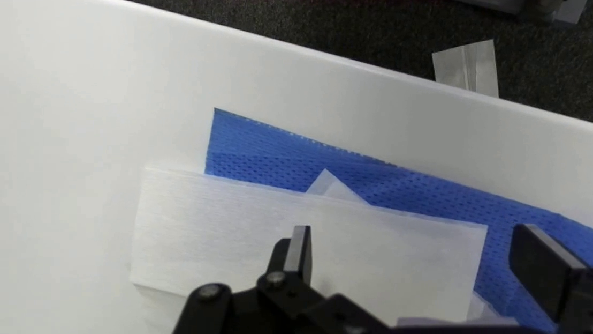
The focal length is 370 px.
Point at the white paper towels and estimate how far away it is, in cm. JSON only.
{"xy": [396, 262], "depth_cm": 19.2}
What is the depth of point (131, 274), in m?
0.23
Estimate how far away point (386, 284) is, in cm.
19.7
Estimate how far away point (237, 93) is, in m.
0.21
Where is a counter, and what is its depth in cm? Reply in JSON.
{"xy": [80, 123], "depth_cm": 24.3}
